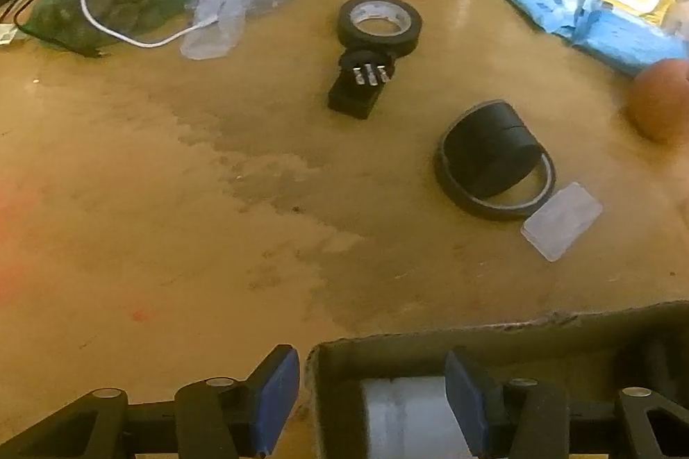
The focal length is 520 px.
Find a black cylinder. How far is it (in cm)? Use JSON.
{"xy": [492, 156], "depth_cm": 31.0}
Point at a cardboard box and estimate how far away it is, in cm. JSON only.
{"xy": [517, 328], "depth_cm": 23.4}
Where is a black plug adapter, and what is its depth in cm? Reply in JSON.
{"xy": [360, 82], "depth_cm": 34.9}
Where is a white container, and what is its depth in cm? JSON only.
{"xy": [413, 429], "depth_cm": 21.9}
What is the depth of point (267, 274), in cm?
30.9
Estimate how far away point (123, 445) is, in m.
0.080
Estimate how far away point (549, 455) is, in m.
0.073
